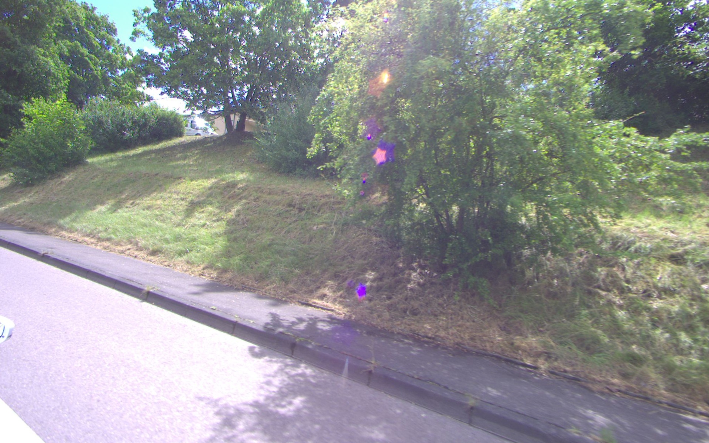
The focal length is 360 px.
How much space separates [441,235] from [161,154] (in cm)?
2006

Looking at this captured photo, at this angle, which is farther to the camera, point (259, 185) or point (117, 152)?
point (117, 152)

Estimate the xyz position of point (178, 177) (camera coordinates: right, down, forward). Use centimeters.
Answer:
(-670, -196, 1377)

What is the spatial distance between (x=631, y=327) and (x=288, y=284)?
5.33 metres

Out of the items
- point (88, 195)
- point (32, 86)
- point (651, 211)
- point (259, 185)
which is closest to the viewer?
point (651, 211)

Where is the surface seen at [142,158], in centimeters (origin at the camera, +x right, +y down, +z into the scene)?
(-1194, -390, 2039)

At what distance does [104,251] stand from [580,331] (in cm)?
1051

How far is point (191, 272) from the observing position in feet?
25.5

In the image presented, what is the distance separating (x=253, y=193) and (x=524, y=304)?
27.1 feet

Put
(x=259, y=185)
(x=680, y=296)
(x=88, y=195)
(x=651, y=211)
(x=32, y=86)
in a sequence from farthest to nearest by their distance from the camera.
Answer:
(x=32, y=86)
(x=88, y=195)
(x=259, y=185)
(x=651, y=211)
(x=680, y=296)

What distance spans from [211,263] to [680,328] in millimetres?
7979

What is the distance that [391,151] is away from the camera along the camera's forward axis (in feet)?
16.9

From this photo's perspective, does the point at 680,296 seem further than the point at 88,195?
No

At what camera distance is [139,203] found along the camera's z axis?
1222cm

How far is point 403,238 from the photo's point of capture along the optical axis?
24.8 feet

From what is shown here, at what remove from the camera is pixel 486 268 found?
6323mm

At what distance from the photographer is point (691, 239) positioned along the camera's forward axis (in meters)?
5.82

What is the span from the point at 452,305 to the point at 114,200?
13.0 meters

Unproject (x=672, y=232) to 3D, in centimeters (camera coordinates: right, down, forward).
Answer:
(541, 1, 623)

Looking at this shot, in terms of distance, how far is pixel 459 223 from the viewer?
6.90 metres

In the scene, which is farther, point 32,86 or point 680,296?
point 32,86

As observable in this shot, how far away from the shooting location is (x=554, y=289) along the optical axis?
5615mm

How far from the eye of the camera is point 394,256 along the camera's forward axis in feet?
23.4
